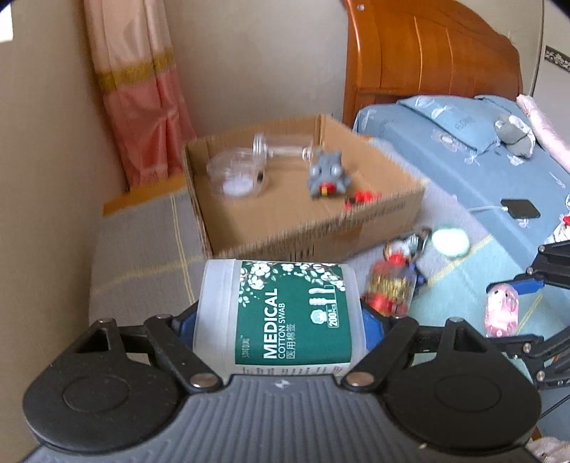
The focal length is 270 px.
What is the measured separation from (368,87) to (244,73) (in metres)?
0.506

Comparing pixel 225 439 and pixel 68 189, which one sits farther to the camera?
pixel 68 189

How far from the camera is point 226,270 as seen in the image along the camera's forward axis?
0.437ft

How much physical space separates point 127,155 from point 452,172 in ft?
3.184

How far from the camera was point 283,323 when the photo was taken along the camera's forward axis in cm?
11.8

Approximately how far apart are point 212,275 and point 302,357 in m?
0.060

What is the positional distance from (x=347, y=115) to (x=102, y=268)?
1.100 m

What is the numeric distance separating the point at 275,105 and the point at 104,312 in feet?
3.460

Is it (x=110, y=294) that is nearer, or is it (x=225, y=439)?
(x=225, y=439)

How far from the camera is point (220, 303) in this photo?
0.123m

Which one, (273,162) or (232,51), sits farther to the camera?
(232,51)

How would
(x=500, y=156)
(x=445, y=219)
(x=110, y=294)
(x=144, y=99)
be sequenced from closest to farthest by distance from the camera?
(x=110, y=294)
(x=445, y=219)
(x=144, y=99)
(x=500, y=156)

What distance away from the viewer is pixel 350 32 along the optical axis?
0.792m

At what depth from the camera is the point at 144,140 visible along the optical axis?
0.650 meters

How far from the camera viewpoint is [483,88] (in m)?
1.073

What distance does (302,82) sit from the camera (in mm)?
1014

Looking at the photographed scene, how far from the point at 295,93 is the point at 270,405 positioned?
3.934ft

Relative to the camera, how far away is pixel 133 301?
0.264 metres

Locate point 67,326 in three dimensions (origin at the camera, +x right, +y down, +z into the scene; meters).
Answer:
(-0.290, 0.118, 0.255)

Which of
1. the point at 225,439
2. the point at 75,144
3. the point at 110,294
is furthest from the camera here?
the point at 75,144

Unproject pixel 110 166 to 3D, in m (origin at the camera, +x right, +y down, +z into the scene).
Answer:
(-0.471, -0.198, 0.599)

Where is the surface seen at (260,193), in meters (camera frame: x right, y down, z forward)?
(-0.030, -0.064, 0.368)

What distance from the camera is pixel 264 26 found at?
0.782m
